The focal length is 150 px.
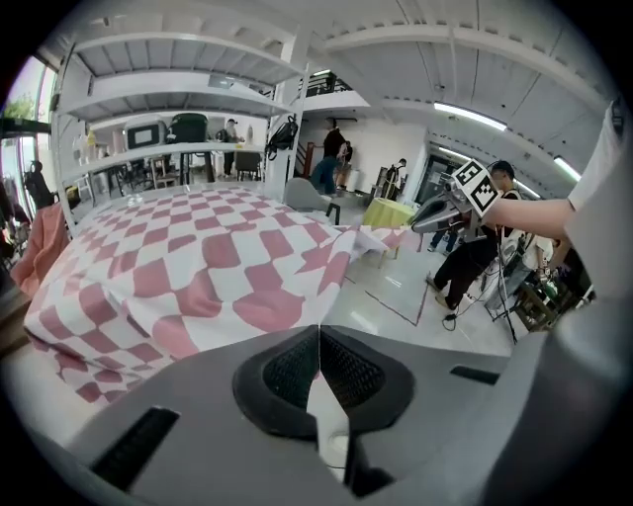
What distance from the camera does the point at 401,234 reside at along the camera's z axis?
30.9cm

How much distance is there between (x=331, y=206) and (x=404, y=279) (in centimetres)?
120.8

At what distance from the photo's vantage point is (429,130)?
2986 millimetres

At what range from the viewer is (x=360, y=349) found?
0.071 m

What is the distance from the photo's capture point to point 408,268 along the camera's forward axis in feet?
6.023

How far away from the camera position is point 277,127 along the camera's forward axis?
144.6 centimetres

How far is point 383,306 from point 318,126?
223.91 inches

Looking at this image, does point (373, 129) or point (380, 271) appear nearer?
point (380, 271)

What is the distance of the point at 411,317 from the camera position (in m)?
1.152

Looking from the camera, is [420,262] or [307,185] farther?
[420,262]

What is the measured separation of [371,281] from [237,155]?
2.659 metres

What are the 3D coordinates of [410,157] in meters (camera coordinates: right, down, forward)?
(2.627, -2.659, 3.357)

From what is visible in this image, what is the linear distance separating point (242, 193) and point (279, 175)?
141.0cm

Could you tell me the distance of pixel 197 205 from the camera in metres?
0.456

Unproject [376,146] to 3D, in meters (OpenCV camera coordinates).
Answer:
(1.756, -3.142, 3.714)

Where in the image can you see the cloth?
(197, 266)

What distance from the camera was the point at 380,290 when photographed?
139.1cm

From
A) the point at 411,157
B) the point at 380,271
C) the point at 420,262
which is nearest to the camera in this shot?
the point at 380,271
